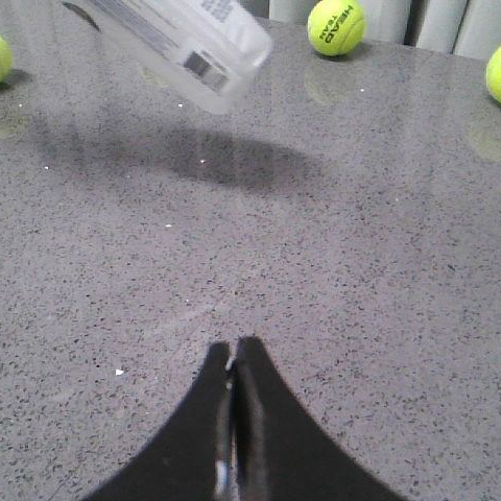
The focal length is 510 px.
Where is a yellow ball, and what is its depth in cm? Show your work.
Location: (336, 21)
Opposite edges: (307, 28), (364, 28)
Apparent span = 364 − 307 = 57 px
Real span ≈ 6.5 cm
Distance = focal length × real span ÷ apparent span = 510 × 6.5 ÷ 57 = 58.2 cm
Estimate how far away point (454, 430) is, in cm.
27.8
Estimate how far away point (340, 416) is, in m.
0.285
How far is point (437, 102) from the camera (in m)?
0.534
